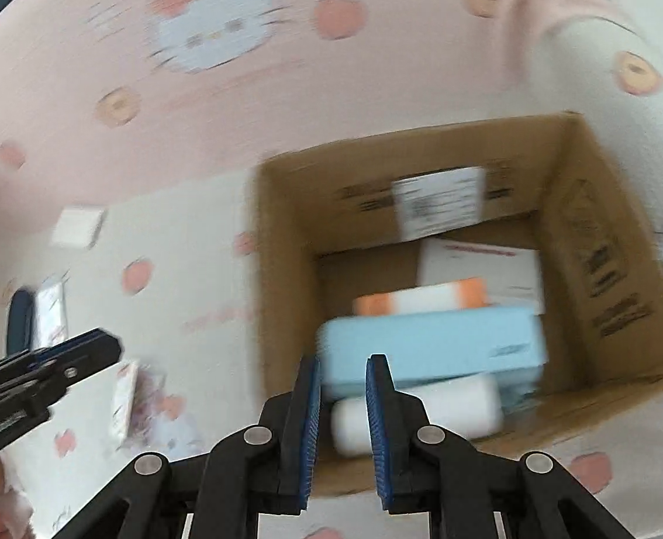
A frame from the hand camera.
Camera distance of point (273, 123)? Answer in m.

The depth is 0.502 meters.

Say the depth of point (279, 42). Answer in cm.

Depth: 41.7 centimeters.

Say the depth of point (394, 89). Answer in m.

0.478 meters or so.

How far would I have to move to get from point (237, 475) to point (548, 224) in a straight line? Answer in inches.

They're about 15.3 inches apart.

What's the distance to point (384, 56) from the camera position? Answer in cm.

Estimated at 44.2 centimeters.

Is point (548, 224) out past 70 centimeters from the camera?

No

